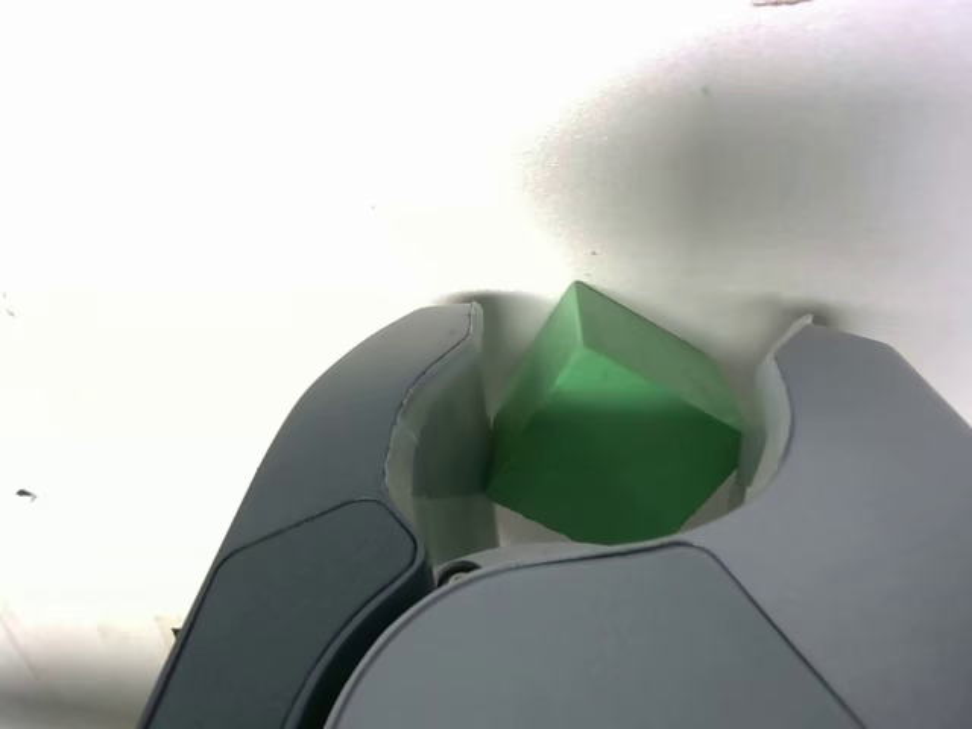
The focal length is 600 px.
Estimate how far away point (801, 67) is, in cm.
11.6
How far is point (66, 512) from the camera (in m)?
0.208
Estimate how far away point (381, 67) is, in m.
0.128
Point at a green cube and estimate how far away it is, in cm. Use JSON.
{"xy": [614, 435], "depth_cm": 11.2}
